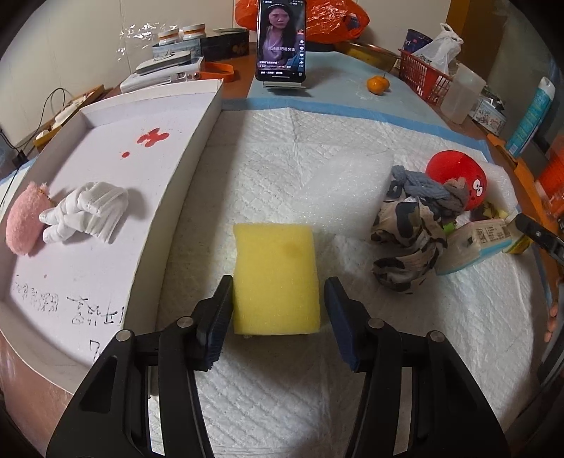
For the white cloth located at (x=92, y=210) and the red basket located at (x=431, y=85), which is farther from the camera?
the red basket

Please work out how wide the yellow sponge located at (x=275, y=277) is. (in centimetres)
4.1 centimetres

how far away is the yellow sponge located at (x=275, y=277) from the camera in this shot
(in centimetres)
10.3 centimetres

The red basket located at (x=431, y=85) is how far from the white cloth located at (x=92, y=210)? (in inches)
25.0 inches

